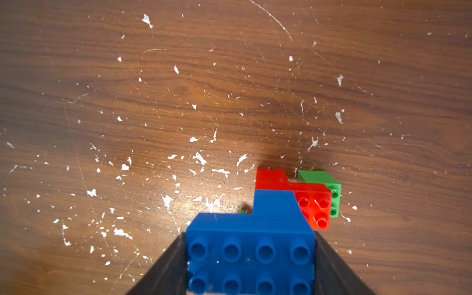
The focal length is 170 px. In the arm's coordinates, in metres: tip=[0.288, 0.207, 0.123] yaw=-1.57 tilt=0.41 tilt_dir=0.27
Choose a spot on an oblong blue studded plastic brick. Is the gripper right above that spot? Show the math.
Oblong blue studded plastic brick: at (231, 245)
Where the gripper would land: (245, 243)
Offset right in the image ≈ -0.004 m
Offset up in the image ≈ 0.010 m
Image right, in the arm's axes = (cos(yaw), sin(yaw)) = (cos(-1.57), sin(-1.57)) = (0.001, -1.000)
Image up, in the arm's axes = (-sin(yaw), cos(yaw)) = (1.000, 0.001)
Move = offset right × image right + offset up × image up = -0.004 × (0.001, -1.000) + 0.010 × (1.000, 0.001) = (0.010, 0.004) m
New position = tip + move = (0.288, 0.207) + (0.010, 0.004) = (0.298, 0.211) m
Distance to move = √(0.010² + 0.004²) = 0.011 m
Lined up (within 0.02 m)? 0.011 < 0.02, so yes
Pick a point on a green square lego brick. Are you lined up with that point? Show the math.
Green square lego brick: at (307, 176)
Where the gripper would land: (245, 243)
Offset right in the image ≈ 0.056 m
Offset up in the image ≈ 0.018 m
Image right, in the arm's axes = (cos(yaw), sin(yaw)) = (cos(-1.57), sin(-1.57)) = (0.001, -1.000)
Image up, in the arm's axes = (-sin(yaw), cos(yaw)) = (1.000, 0.001)
Move = offset right × image right + offset up × image up = 0.056 × (0.001, -1.000) + 0.018 × (1.000, 0.001) = (0.018, -0.056) m
New position = tip + move = (0.288, 0.207) + (0.018, -0.056) = (0.306, 0.151) m
Distance to move = √(0.018² + (-0.056)²) = 0.059 m
Lined up (within 0.02 m)? 0.059 ≥ 0.02, so no
